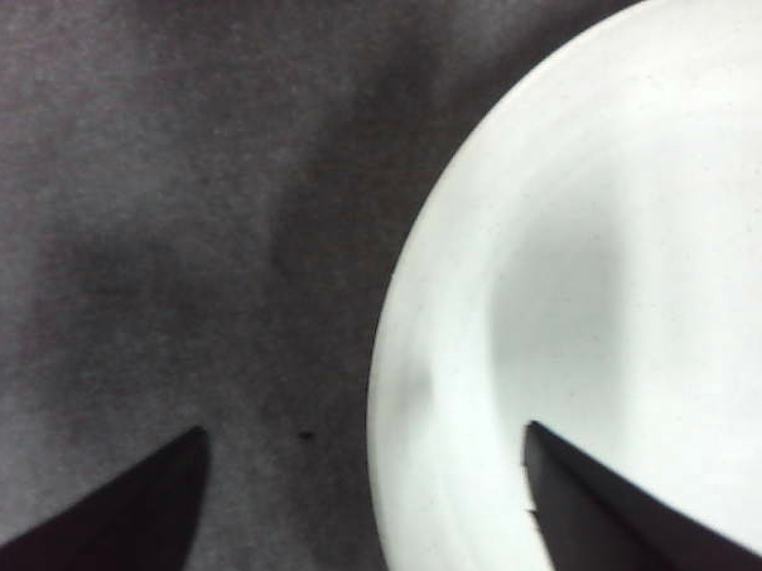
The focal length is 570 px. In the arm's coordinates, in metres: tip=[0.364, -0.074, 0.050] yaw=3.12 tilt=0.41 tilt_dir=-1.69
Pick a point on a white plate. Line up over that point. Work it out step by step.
White plate: at (575, 290)
Where the gripper would land: (371, 438)
Offset right in the image ≈ 0.053 m
Offset up in the image ≈ 0.034 m
Image right, in the arm's axes = (cos(yaw), sin(yaw)) = (cos(3.12), sin(3.12)) = (-1.000, 0.022)
Image up, in the arm's axes = (-sin(yaw), cos(yaw)) = (-0.022, -1.000)
Move = offset right * image right + offset up * image up = 0.053 * (-1.000, 0.022) + 0.034 * (-0.022, -1.000) = (-0.054, -0.033) m
Goal = tip + move = (0.364, -0.074) + (-0.054, -0.033) = (0.310, -0.107) m
Distance to move = sqrt((-0.054)^2 + (-0.033)^2) = 0.063 m
Lined up before moving (within 0.02 m)? 0.063 >= 0.02, so no
